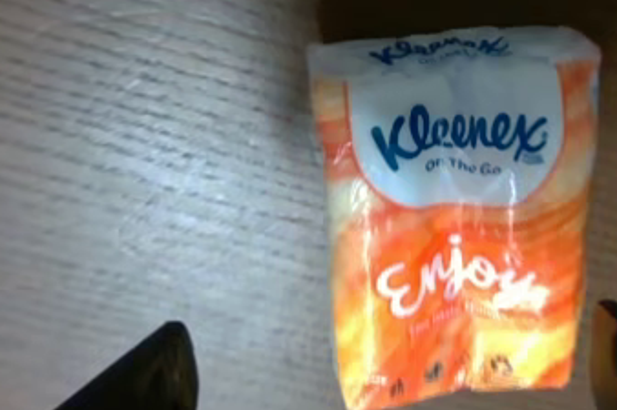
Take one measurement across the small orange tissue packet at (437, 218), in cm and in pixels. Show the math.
True size ≈ 4.5 cm
Opposite edges: (330, 229), (586, 205)
Size in the image = √((586 - 330)² + (229 - 205)²) = 257 px
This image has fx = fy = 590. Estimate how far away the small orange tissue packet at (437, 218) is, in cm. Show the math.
Distance from the camera = focal length × true size / size in the image = 590 × 4.5 / 257 = 10.3 cm
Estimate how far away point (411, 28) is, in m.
0.121
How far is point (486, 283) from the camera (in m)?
0.110
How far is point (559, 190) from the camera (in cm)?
10.1
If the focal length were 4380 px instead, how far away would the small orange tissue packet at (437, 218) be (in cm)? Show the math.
Distance from the camera = focal length × true size / size in the image = 4380 × 4.5 / 257 = 76.7 cm
